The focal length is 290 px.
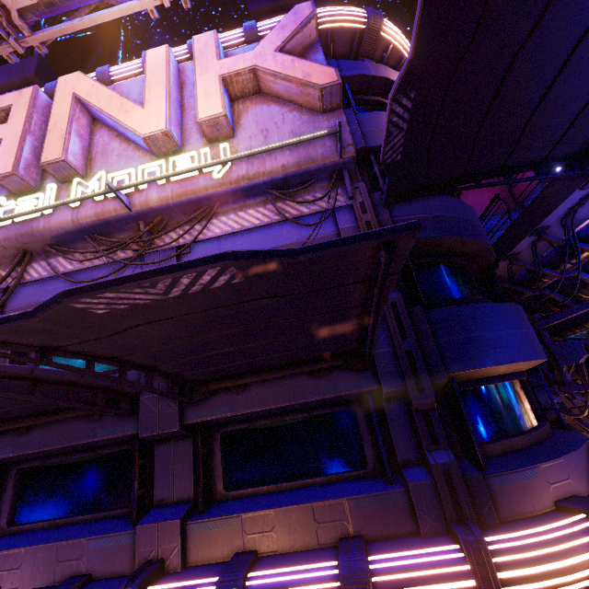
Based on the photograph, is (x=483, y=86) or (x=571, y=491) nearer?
(x=483, y=86)

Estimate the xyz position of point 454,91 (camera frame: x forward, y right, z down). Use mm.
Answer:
(4535, 2459, -3125)

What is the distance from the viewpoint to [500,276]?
11.2m

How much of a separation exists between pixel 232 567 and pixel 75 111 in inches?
424

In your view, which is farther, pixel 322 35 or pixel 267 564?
pixel 322 35

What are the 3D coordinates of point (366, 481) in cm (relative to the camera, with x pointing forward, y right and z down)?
(554, 136, 352)

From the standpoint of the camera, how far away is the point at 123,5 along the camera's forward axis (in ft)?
29.3

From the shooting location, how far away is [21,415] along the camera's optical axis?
251 inches

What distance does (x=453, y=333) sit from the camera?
19.5 ft

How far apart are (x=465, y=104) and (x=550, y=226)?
17.7ft

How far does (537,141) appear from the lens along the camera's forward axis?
579cm

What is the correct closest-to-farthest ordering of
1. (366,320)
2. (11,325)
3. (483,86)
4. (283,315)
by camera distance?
(11,325)
(283,315)
(366,320)
(483,86)

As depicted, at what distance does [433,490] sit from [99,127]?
1165 cm

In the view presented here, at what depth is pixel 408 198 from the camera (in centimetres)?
654

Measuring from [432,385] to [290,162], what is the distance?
5580 millimetres

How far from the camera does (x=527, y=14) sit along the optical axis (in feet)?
12.3

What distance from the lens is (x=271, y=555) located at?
506 centimetres

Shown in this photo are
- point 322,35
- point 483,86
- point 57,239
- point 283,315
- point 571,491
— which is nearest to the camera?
point 283,315

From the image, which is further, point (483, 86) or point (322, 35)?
point (322, 35)

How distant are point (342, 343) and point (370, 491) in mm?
2631

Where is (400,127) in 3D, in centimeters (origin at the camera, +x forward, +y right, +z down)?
(492, 178, -279)

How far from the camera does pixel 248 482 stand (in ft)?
20.2

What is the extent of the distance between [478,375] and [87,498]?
8.82 m
